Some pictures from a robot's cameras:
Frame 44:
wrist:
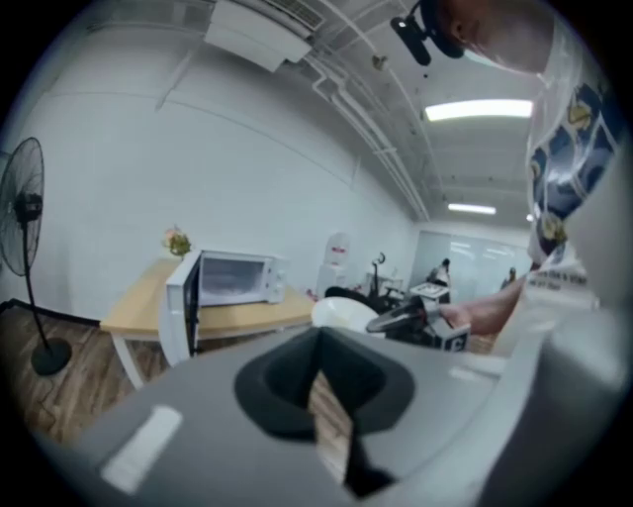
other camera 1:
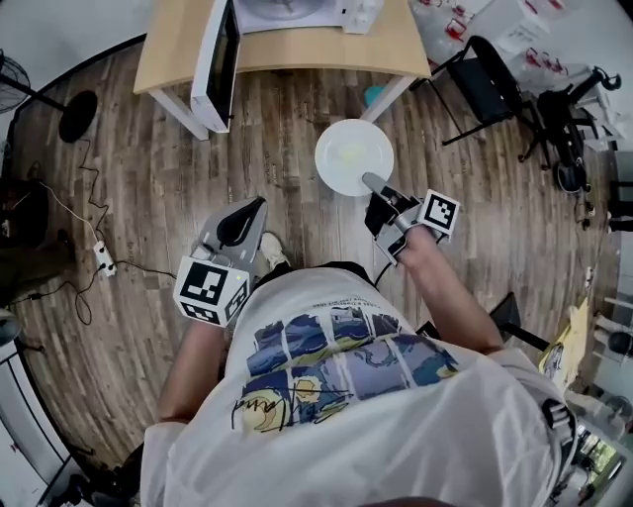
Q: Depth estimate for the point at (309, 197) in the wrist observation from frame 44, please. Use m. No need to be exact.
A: 1.78
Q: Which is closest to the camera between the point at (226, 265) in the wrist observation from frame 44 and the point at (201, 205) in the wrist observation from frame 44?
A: point at (226, 265) in the wrist observation from frame 44
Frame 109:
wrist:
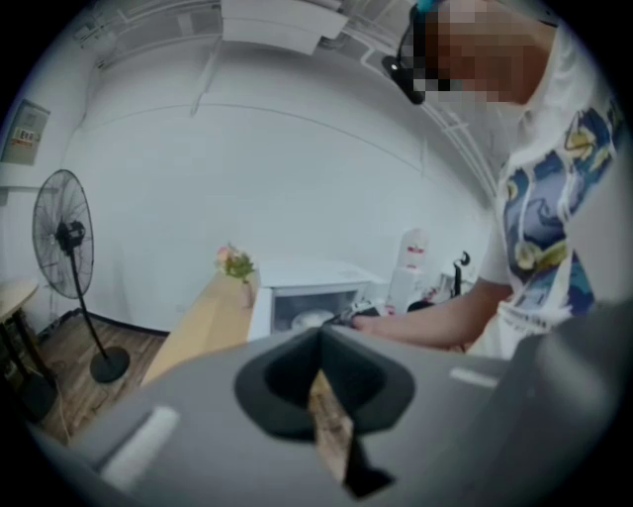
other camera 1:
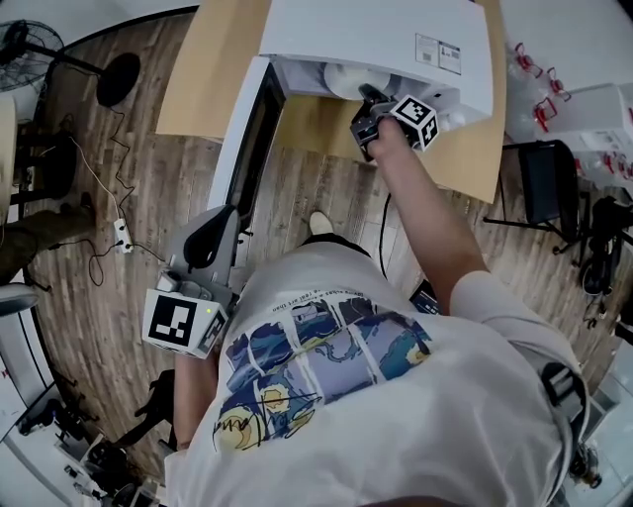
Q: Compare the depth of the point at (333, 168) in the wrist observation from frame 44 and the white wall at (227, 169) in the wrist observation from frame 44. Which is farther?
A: point at (333, 168) in the wrist observation from frame 44
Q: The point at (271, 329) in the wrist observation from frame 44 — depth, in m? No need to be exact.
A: 0.60
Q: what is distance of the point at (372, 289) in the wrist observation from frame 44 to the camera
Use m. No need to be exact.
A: 2.08
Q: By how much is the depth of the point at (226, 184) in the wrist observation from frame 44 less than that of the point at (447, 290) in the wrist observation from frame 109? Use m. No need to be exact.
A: 0.88
